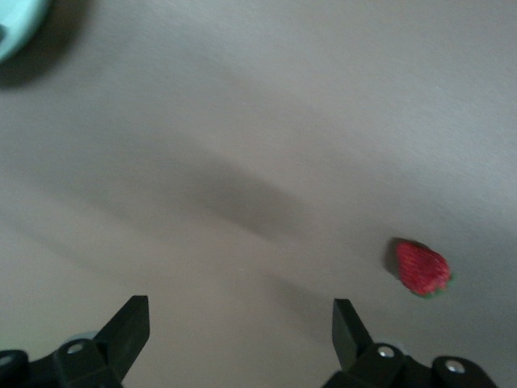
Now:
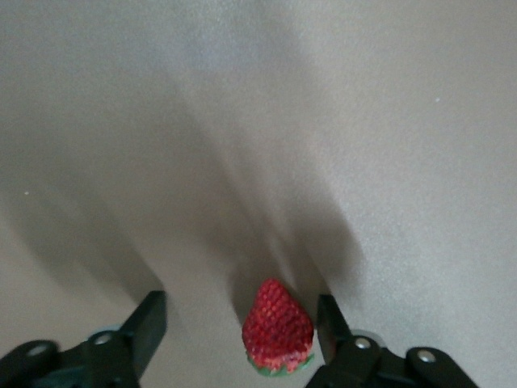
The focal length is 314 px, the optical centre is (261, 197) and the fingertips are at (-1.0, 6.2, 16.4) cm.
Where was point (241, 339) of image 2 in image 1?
[402, 285]
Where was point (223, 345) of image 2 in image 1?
[393, 295]
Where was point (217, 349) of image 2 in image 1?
[392, 299]
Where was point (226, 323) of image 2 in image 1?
[388, 282]
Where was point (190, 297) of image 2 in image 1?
[358, 279]
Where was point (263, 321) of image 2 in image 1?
[410, 268]
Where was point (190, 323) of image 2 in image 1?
[366, 293]
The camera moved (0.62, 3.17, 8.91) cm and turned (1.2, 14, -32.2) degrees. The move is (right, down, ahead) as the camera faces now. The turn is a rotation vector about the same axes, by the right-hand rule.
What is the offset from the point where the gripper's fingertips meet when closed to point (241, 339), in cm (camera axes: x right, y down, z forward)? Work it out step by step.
Same point in image 1: (402, 285)
Lens distortion: small
With the camera's turn undone = (402, 285) rotated by (-1.2, -14, 32.2) degrees = (257, 325)
Disparity in x = 257 - 241 = 16 px
Pixels from centre = 257 - 261 = -4 px
Depth = (focal length × move right - pixels from centre × move ahead) / disparity = (314 × 0.62 - (-4) × 8.91) / 16 = (194.68 - (-35.64)) / 16 = 230.32 / 16 = 14.4 cm
Right of the camera = (x - centre x) × depth / focal length = (241 - 261) × 14.4 / 314 = -0.9 cm
Down from the camera = (y - centre y) × depth / focal length = (339 - 197) × 14.4 / 314 = 6.5 cm
Offset = (right, down, depth) - fingertips = (-0.9, 6.5, 14.4) - (-1.0, 6.2, 16.4) = (0.1, 0.3, -2.0) cm
Between the fingers? yes
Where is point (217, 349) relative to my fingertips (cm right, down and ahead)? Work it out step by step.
Same point in image 1: (392, 299)
Lens distortion: small
With the camera's turn undone = (392, 299) rotated by (-1.2, -14, 32.2) degrees = (242, 333)
Disparity in x = 242 - 217 = 25 px
Pixels from centre = 242 - 261 = -19 px
Depth = (focal length × move right - pixels from centre × move ahead) / disparity = (314 × 0.62 - (-19) × 8.91) / 25 = (194.68 - (-169.29)) / 25 = 363.97 / 25 = 14.6 cm
Right of the camera = (x - centre x) × depth / focal length = (217 - 261) × 14.6 / 314 = -2.0 cm
Down from the camera = (y - centre y) × depth / focal length = (349 - 197) × 14.6 / 314 = 7.1 cm
Offset = (right, down, depth) - fingertips = (-2.0, 7.1, 14.6) - (-1.0, 6.2, 16.4) = (-1.0, 0.9, -1.8) cm
Between the fingers? yes
